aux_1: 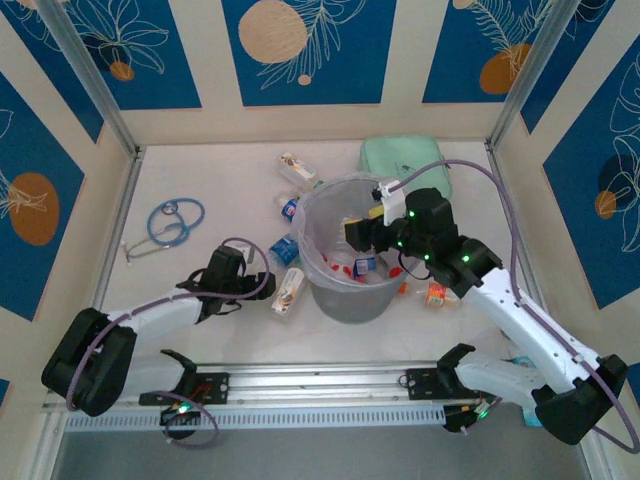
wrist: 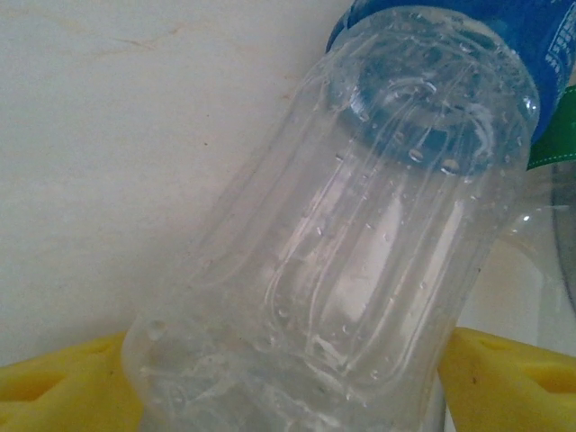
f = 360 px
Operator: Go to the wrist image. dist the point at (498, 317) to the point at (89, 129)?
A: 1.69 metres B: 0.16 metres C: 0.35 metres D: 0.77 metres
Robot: B
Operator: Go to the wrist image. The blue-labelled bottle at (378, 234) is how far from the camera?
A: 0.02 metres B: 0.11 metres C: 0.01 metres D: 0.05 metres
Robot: B
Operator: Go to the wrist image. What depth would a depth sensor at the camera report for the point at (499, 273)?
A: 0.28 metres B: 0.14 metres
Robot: B
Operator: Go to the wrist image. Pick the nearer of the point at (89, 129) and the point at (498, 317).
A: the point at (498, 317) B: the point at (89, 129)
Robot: B
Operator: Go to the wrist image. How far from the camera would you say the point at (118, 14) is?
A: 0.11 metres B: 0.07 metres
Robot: A
